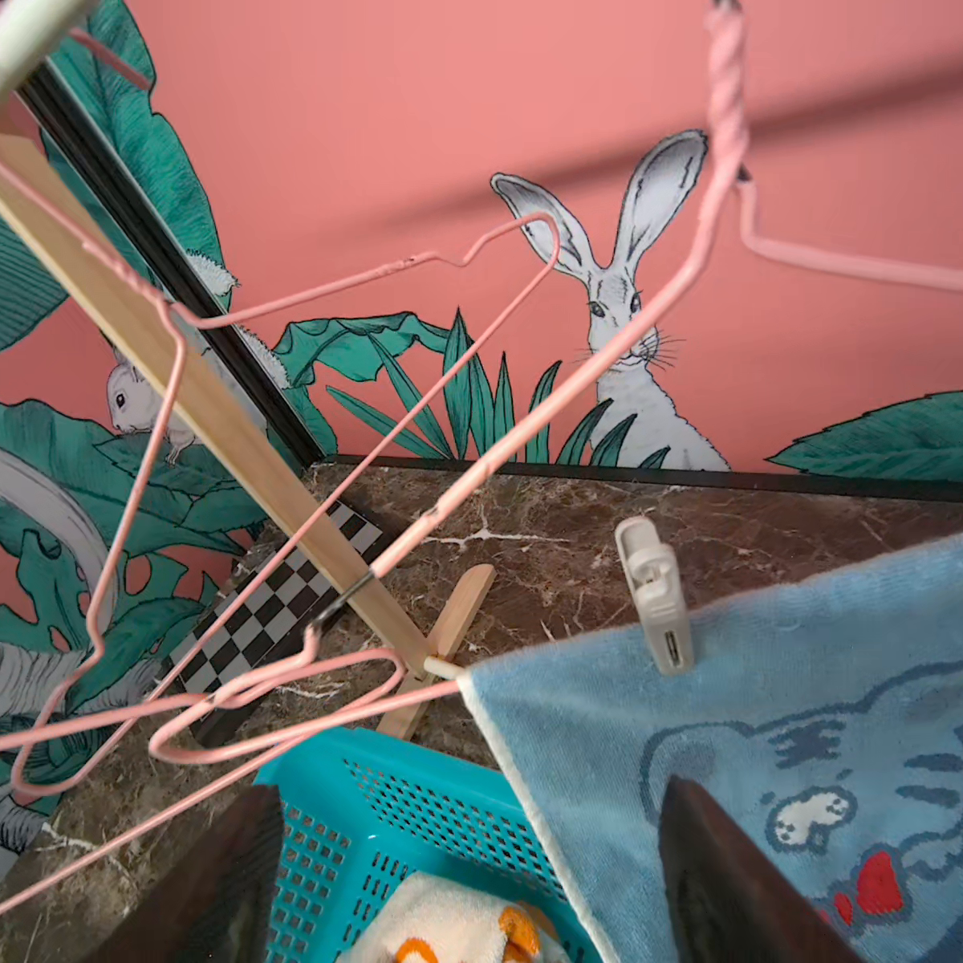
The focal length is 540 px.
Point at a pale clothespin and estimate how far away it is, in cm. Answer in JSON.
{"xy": [650, 566], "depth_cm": 16.2}
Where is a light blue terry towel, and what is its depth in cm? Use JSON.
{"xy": [880, 704], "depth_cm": 21.8}
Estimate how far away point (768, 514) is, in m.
0.46
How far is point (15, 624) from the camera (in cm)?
57.5
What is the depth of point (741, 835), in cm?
7.7
